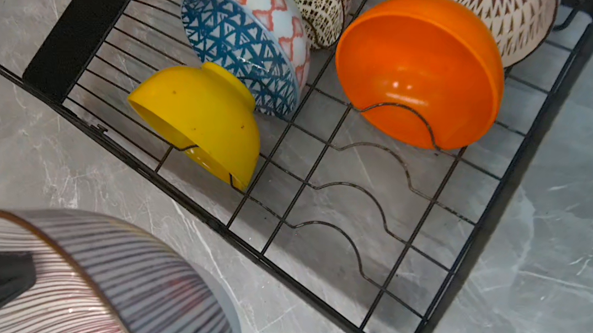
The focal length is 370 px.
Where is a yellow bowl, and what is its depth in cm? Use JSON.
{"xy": [197, 103], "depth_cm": 25.2}
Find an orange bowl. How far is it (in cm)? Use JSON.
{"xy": [417, 55], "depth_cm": 26.8}
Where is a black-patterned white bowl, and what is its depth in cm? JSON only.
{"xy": [156, 317], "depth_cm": 8.3}
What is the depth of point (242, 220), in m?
0.338
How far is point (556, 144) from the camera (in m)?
0.281
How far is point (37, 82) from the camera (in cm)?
37.7
